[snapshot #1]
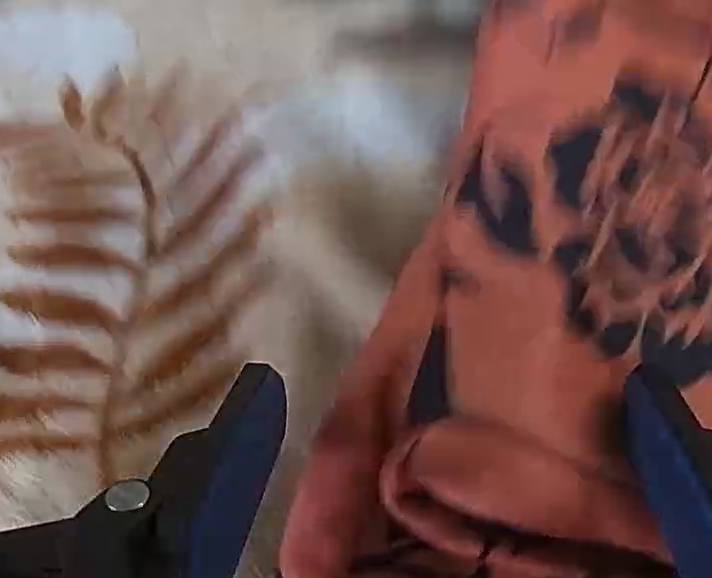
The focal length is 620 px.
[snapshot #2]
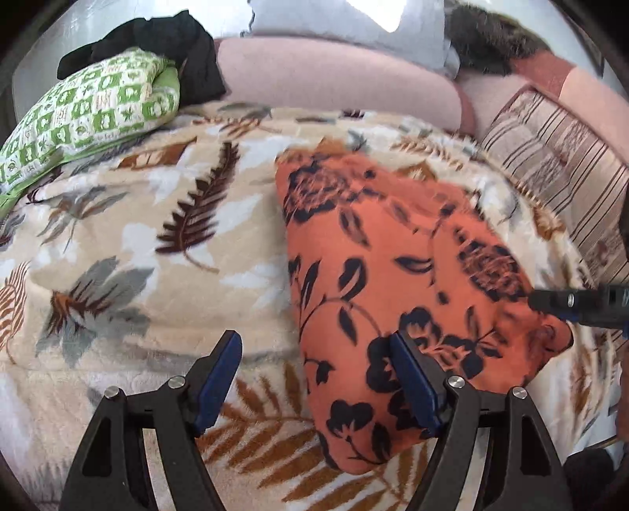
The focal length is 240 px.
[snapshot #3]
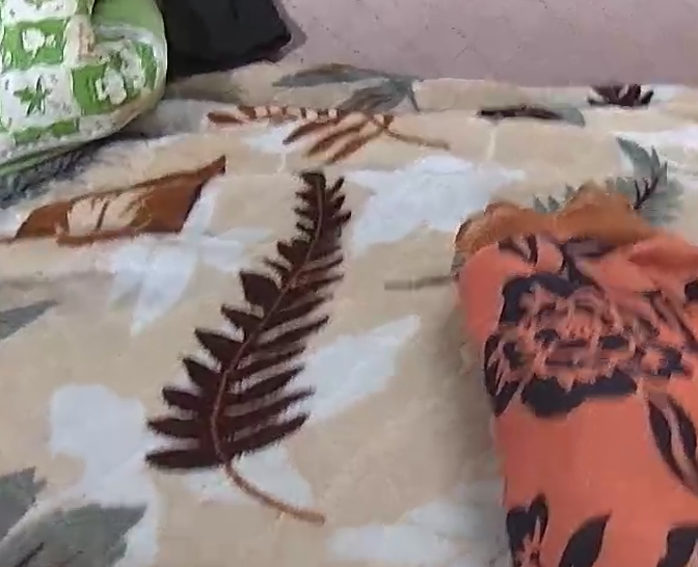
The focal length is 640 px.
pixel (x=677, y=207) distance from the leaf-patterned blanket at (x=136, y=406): 32.9 cm
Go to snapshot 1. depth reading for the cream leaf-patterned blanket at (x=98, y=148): 20.2 cm
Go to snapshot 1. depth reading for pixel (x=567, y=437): 11.0 cm
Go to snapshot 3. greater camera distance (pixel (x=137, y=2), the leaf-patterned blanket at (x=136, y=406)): pixel (x=137, y=2)
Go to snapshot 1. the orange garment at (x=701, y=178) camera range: 13.6 cm
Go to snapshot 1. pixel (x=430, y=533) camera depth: 12.0 cm
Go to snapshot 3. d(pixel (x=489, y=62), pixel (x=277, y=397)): 37.3 cm
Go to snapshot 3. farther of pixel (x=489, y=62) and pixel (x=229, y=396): pixel (x=489, y=62)
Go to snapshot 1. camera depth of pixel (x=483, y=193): 13.1 cm
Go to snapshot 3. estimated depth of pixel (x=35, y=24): 36.5 cm
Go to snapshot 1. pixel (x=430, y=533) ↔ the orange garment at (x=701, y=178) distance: 10.7 cm
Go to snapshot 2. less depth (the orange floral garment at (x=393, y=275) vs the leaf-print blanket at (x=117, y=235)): the orange floral garment
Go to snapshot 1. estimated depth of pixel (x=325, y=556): 12.2 cm
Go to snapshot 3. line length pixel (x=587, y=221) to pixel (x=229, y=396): 16.4 cm
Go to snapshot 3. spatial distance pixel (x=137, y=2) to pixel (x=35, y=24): 13.8 cm
